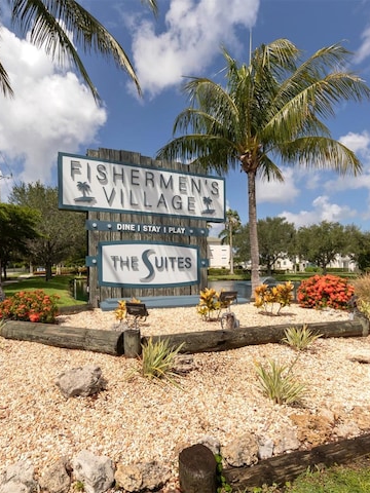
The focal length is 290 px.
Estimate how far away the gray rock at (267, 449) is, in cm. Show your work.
Edge pixels: (264, 437), (264, 459)
Actual size: about 21.5 cm
Size in pixels = 459 - 437 = 22 px
Depth = focal length * actual size / size in pixels = 290 * 21.5 / 22 = 283.4 cm
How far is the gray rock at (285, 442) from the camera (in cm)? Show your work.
Edge pixels: (287, 426), (287, 452)
Actual size: about 25.6 cm
Size in pixels = 452 - 426 = 26 px
Depth = focal length * actual size / size in pixels = 290 * 25.6 / 26 = 285.5 cm
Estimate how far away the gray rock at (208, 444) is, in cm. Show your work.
Edge pixels: (198, 438), (220, 453)
Actual size: about 24.8 cm
Size in pixels = sqrt((220 - 198)^2 + (453 - 438)^2) = 27 px
Depth = focal length * actual size / size in pixels = 290 * 24.8 / 27 = 266.4 cm
